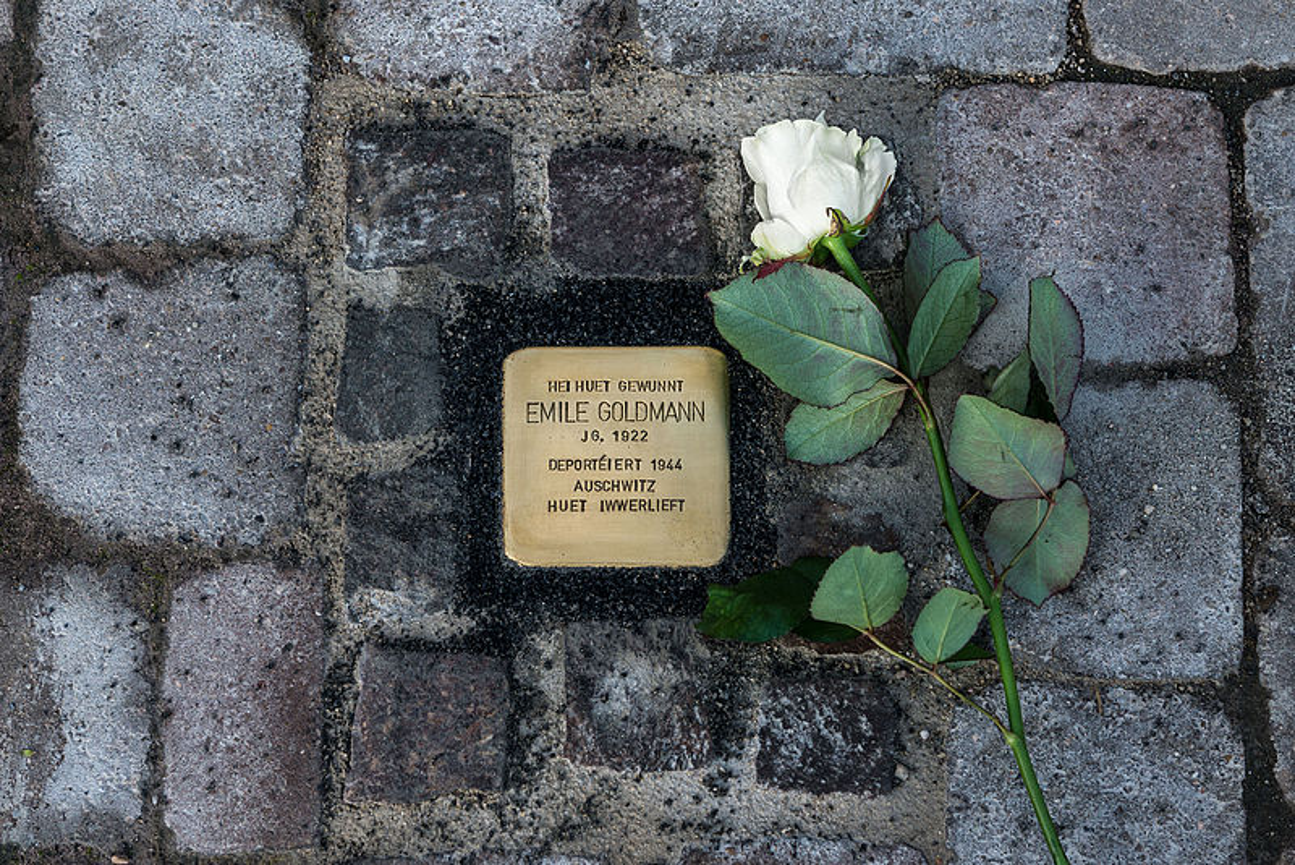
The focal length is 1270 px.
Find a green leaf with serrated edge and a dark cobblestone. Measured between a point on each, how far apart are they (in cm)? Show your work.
Green leaf with serrated edge: pixel (806, 332), depth ≈ 49.9 cm
Dark cobblestone: pixel (428, 726), depth ≈ 57.2 cm
Offset in the image plane ≈ 23.5 cm
Depth offset = 57.2 - 49.9 = 7.3 cm
Distance = sqrt(offset in the image plane^2 + depth offset^2) = sqrt(23.5^2 + 7.3^2) = 24.6 cm
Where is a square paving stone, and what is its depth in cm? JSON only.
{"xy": [1095, 213], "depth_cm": 56.9}
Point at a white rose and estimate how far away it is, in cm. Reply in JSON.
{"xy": [811, 182], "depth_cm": 50.5}
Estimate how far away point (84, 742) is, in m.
0.583
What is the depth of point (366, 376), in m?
0.576
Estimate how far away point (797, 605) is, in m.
0.537
